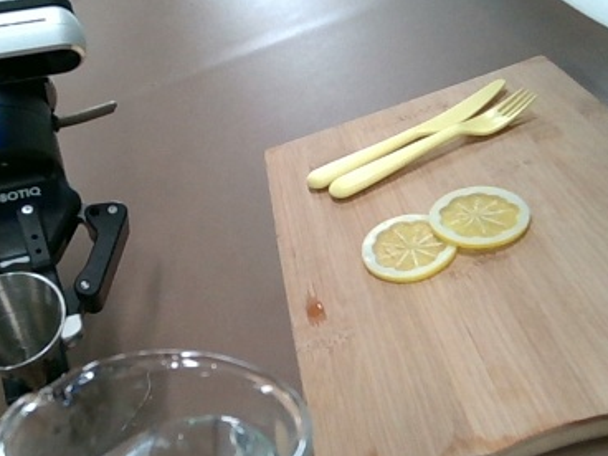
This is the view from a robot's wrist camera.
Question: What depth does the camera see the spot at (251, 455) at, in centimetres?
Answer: about 17.0cm

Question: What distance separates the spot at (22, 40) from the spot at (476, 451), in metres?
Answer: about 0.292m

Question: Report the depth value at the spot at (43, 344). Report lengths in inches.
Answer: about 12.1in

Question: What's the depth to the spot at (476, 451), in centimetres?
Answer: about 28.9cm

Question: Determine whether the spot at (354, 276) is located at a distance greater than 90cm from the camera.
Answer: no

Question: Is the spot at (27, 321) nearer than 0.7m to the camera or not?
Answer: yes

